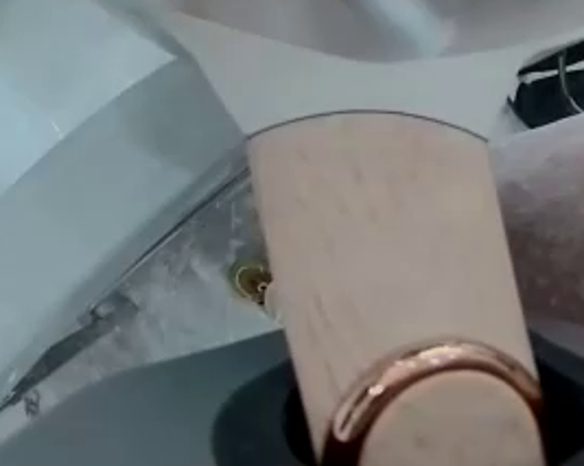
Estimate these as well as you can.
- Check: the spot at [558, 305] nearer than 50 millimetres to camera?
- No
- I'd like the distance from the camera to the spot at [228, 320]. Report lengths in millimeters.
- 963 millimetres
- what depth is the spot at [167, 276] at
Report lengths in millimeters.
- 944 millimetres
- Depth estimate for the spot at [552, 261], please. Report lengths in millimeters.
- 95 millimetres
